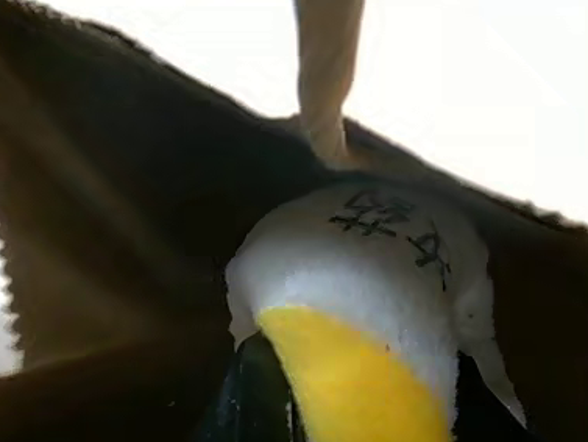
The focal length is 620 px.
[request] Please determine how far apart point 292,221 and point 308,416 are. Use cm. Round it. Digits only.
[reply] 3
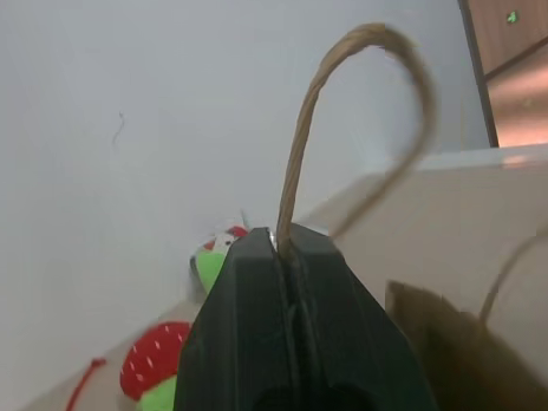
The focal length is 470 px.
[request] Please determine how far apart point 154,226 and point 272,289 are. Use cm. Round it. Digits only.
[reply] 55
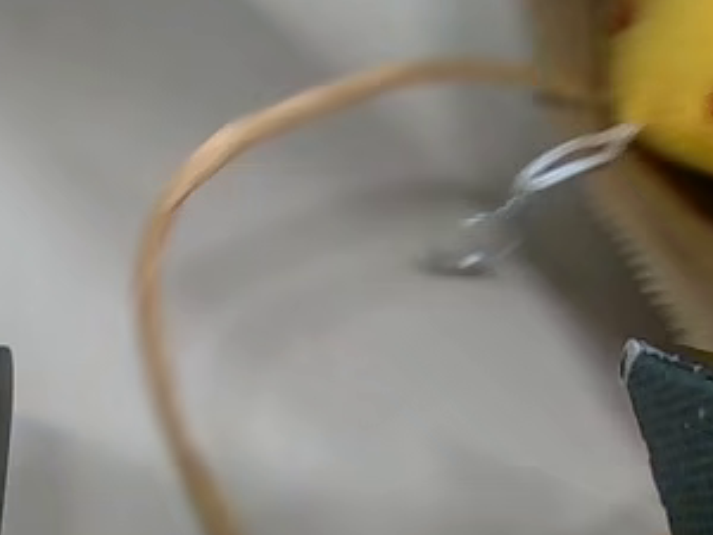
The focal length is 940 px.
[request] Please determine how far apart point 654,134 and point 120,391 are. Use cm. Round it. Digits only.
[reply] 10
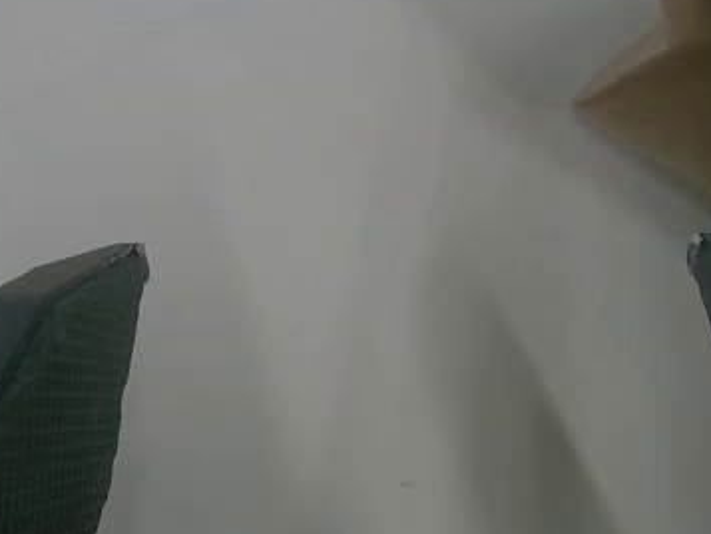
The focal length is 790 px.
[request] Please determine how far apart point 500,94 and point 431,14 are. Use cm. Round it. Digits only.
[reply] 4
